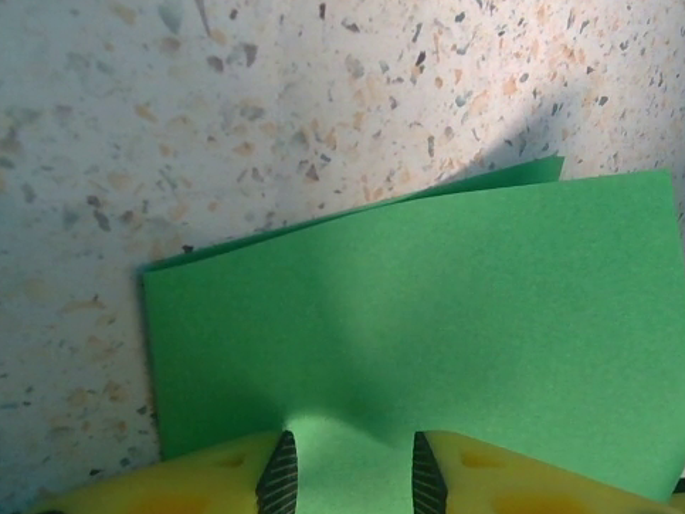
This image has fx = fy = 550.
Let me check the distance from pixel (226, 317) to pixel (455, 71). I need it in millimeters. 55 mm
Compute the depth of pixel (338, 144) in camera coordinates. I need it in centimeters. 8.0 cm
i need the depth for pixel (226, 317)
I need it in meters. 0.075 m
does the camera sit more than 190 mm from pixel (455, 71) no
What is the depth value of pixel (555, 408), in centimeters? 13.0 cm
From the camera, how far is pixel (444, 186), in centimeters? 9.9 cm
